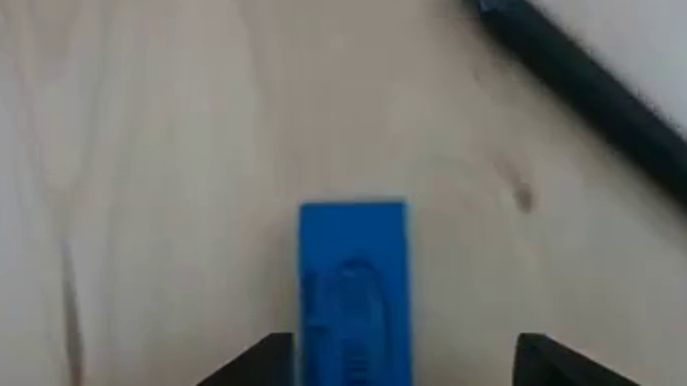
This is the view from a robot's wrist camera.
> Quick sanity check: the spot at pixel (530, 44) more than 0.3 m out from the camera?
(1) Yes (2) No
2
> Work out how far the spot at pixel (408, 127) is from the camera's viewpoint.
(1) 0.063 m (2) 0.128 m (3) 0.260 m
2
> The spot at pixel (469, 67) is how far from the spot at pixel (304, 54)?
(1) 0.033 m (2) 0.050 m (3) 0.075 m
1
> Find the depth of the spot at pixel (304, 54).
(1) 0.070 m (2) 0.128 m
2
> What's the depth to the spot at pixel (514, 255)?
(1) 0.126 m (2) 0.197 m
1
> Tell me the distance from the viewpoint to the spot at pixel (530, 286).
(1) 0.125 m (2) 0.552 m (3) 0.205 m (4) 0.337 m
1
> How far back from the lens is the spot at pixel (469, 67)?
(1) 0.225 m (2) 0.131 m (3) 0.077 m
2
